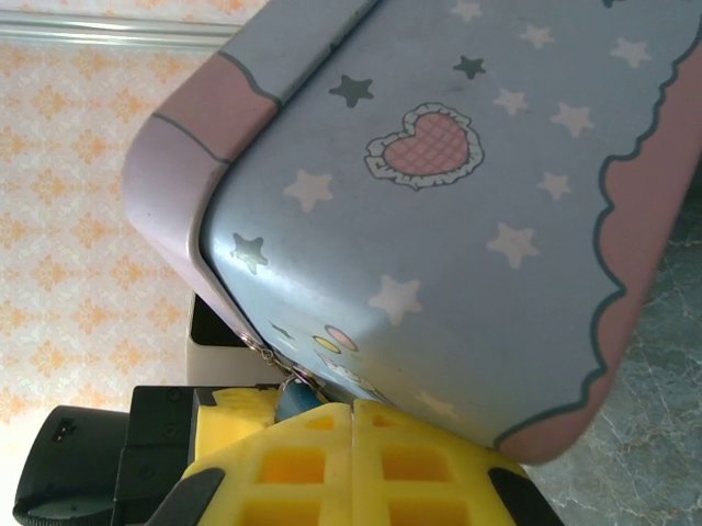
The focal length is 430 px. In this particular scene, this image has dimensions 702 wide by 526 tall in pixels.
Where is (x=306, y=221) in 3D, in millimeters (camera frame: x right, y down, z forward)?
(-7, -5, 61)

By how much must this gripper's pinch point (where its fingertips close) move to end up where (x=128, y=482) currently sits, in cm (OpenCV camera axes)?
(-9.1, 5.4, 7.6)

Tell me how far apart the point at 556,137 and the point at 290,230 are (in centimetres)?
4.2

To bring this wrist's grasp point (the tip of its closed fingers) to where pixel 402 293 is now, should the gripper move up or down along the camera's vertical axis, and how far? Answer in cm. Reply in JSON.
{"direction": "up", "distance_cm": 3.1}

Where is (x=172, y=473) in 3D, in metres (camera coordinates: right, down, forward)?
(-0.075, 0.089, 0.175)

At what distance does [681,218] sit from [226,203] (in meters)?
0.137

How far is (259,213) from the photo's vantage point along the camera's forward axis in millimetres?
63

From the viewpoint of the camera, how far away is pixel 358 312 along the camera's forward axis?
61mm

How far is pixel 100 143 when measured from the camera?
0.717m

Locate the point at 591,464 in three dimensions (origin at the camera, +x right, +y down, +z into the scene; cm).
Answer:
(9.6, 8.3, 17.2)

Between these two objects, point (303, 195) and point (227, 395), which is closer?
point (303, 195)

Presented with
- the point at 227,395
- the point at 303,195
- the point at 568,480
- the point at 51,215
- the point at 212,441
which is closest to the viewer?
the point at 303,195

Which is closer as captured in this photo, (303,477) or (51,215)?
(303,477)

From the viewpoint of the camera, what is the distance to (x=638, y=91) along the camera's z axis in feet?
0.218

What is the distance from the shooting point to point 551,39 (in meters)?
0.071

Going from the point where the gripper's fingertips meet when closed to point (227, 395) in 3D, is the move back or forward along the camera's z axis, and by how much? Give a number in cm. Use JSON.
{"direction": "forward", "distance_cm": 7.0}

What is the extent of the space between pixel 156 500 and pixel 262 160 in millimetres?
169

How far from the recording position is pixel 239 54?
67mm

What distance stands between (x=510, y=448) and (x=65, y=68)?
895 mm

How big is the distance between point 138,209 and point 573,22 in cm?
7.9

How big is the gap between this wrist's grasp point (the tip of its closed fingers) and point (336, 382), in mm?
14

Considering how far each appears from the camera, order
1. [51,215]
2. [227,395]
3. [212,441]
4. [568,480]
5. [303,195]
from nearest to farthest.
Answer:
1. [303,195]
2. [212,441]
3. [227,395]
4. [568,480]
5. [51,215]

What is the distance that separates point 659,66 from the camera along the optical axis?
2.69 inches

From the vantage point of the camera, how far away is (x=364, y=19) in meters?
0.072

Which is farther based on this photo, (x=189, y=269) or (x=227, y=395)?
(x=227, y=395)

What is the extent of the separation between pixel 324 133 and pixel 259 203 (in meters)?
0.015

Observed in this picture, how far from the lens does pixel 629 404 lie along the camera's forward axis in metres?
0.153
